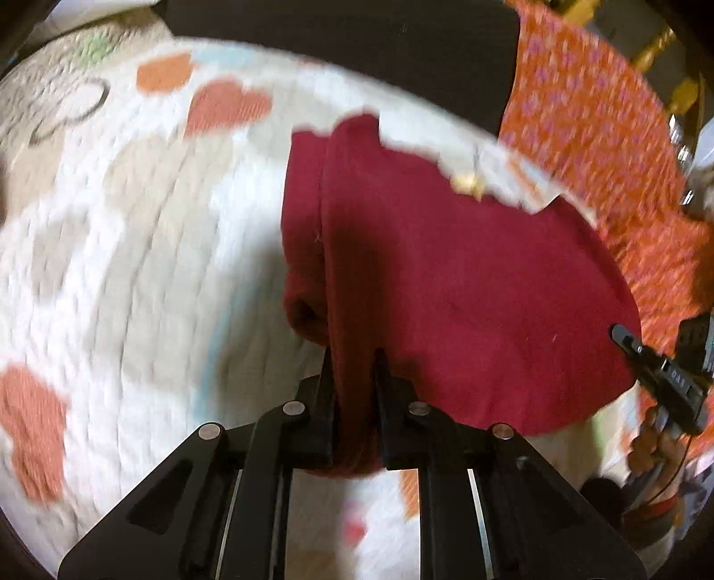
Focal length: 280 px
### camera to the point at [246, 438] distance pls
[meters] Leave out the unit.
0.068

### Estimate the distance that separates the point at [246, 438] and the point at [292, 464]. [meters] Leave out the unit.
0.016

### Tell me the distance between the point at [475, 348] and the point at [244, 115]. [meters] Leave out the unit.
0.279

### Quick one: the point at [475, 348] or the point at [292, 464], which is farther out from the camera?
point at [475, 348]

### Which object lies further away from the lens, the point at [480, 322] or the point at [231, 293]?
point at [480, 322]

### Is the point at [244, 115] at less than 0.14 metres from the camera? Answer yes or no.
No

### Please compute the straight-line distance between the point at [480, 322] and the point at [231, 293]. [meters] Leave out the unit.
0.175

